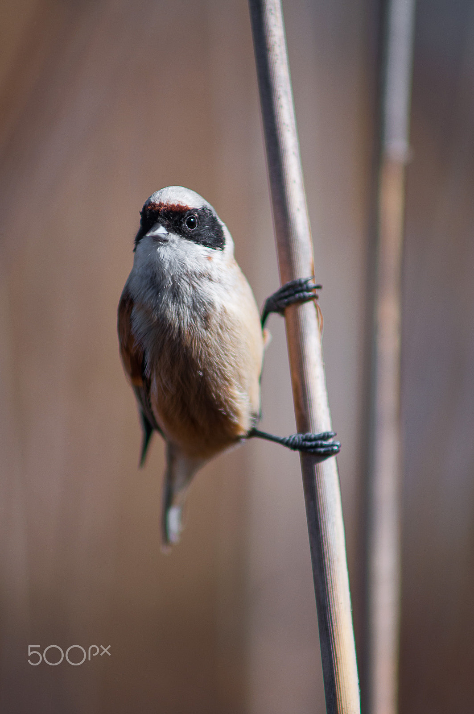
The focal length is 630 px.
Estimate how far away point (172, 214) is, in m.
0.140
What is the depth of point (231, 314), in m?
0.149
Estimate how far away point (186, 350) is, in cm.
14.7
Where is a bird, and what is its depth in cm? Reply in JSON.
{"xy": [197, 342], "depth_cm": 14.6}
